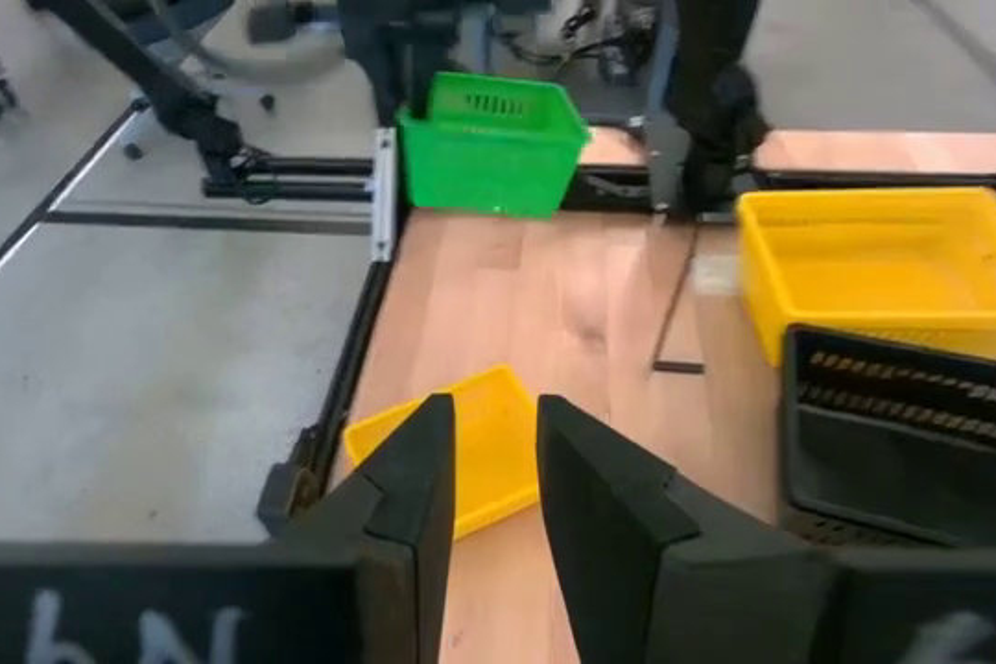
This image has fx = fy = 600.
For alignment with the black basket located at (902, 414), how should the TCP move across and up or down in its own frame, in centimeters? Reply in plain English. The sideways and vertical offset from the gripper's axis to the black basket located at (902, 414) is 25.7 centimeters right and 10.8 centimeters down.
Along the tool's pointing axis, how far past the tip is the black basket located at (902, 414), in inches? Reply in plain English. The along-axis distance from the fingertips to the black basket located at (902, 414) works out to 8.0 inches.
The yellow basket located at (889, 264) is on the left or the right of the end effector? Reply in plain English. To reach the yellow basket located at (889, 264), the hand has to go right.
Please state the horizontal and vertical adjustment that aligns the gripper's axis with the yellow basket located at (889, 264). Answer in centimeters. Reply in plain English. To center the yellow basket located at (889, 264) on the tool axis, the gripper moves 31.4 centimeters right and 4.9 centimeters down.
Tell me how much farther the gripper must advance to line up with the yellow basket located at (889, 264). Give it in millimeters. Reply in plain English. Ignoring sideways offset, the yellow basket located at (889, 264) is ahead of the fingertips along the gripper's pointing direction by 315 millimeters.
